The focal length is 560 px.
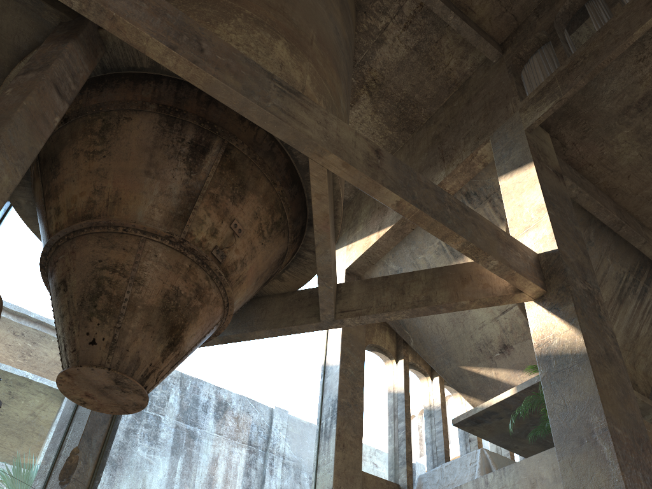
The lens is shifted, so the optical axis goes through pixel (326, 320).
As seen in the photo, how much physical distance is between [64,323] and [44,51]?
2356mm

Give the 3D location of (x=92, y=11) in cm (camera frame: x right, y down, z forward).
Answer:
(-187, -248, 449)

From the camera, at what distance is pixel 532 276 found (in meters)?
6.65

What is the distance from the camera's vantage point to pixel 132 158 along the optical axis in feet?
17.5

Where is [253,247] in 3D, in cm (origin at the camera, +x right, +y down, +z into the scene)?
(-78, -78, 600)

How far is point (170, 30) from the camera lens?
15.8 ft

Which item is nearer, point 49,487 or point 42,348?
point 49,487

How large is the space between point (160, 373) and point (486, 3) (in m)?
8.57

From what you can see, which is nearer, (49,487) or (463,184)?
(49,487)

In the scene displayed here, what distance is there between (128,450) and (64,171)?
141ft

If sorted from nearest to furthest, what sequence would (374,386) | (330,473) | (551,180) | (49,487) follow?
(49,487) < (551,180) < (330,473) < (374,386)

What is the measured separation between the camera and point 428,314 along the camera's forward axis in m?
7.12

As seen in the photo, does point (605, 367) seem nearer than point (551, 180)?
Yes

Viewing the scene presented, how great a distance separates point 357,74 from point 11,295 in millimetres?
14837

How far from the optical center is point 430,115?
1135 cm

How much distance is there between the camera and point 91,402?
530 centimetres

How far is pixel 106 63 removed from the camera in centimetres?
549

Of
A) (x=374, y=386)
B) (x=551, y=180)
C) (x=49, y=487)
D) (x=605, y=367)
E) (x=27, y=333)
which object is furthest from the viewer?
(x=27, y=333)

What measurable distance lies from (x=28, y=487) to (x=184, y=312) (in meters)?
37.9

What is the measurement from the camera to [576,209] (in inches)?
397

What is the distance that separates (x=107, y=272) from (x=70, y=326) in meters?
0.59

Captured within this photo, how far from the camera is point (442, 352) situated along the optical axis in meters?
10.8

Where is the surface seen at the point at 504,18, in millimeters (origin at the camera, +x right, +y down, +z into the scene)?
(3139, -5297, 9834)
